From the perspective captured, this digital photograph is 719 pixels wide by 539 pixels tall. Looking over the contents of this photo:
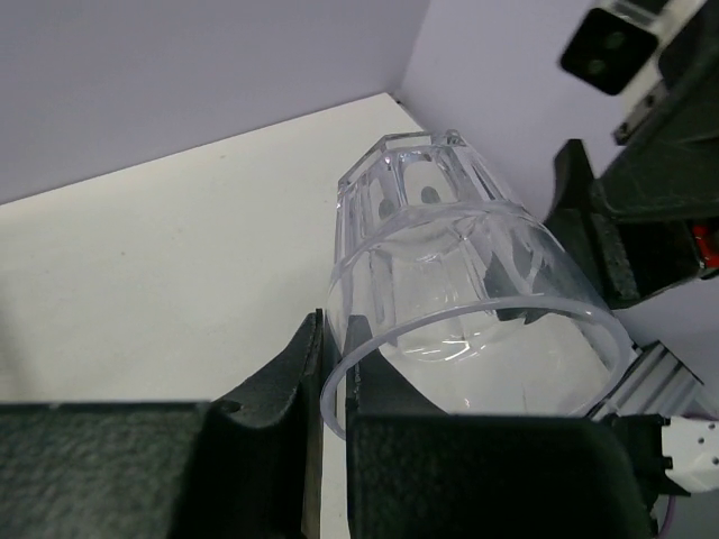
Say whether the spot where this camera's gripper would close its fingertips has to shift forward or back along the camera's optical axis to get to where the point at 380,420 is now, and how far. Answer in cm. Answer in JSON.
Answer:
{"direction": "back", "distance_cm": 11.5}

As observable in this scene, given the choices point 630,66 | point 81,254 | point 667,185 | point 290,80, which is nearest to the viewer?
point 667,185

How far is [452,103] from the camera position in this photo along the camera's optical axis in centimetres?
87.7

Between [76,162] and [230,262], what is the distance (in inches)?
10.27

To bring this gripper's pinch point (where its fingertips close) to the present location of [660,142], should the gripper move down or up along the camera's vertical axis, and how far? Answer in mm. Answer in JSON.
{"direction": "up", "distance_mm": 57}

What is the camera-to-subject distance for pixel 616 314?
2.579 ft

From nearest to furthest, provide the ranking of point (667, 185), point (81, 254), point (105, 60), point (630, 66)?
point (667, 185)
point (630, 66)
point (105, 60)
point (81, 254)

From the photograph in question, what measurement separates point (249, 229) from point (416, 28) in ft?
1.708

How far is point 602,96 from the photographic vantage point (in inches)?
25.78

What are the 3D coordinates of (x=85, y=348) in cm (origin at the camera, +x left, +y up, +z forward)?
(33.3, -9.3, 53.3)

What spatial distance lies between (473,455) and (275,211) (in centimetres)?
69.9

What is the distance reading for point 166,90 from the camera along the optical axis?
0.623 m

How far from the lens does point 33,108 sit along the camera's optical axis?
0.531m

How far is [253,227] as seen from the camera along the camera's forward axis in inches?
26.84

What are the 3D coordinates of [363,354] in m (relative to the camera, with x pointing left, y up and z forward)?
(-0.001, -0.020, 0.107)

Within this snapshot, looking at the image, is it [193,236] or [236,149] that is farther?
[236,149]

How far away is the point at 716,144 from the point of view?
13.3 centimetres

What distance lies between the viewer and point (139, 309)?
0.574 m

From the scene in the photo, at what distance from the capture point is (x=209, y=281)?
61.9 cm

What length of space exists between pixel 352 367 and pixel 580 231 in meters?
0.183

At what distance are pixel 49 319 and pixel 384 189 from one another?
55.9 cm

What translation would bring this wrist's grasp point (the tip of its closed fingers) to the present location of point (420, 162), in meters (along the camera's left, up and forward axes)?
(-0.029, 0.058, 0.011)

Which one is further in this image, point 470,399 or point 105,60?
point 105,60

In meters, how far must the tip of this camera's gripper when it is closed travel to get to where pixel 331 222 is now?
0.582

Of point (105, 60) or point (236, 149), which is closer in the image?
point (105, 60)

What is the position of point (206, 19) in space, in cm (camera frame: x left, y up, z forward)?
(20.1, 33.5, 57.6)

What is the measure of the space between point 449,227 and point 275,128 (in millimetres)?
736
